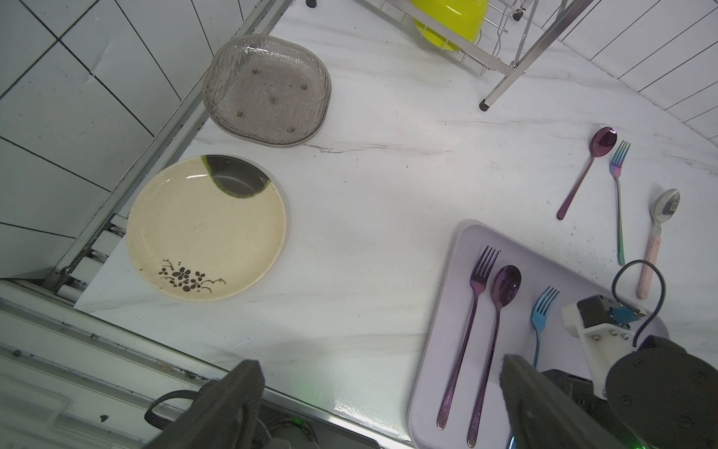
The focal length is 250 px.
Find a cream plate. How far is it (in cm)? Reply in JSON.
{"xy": [208, 216], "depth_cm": 28.1}
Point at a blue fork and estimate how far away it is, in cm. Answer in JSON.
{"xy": [547, 298], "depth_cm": 36.1}
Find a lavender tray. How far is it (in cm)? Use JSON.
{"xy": [542, 273], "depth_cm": 37.1}
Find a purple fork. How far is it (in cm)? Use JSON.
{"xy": [482, 270], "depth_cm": 34.3}
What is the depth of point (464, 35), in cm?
34.6
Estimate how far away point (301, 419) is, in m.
0.177
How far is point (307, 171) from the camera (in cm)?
32.1
